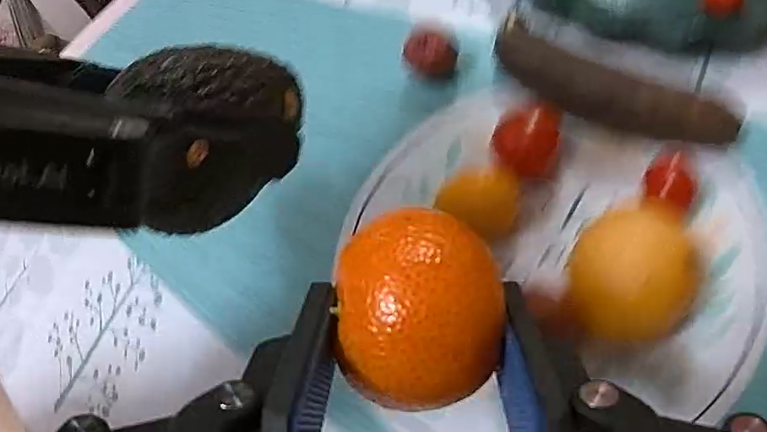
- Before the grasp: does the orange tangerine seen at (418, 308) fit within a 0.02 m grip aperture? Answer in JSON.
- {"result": false}
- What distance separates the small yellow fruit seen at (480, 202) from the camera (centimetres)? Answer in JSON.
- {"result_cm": 21.3}
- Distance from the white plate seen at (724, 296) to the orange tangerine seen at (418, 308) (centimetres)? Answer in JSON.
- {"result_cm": 15.8}
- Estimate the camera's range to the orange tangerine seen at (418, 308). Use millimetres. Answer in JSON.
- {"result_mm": 99}
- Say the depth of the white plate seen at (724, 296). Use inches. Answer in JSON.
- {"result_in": 7.3}
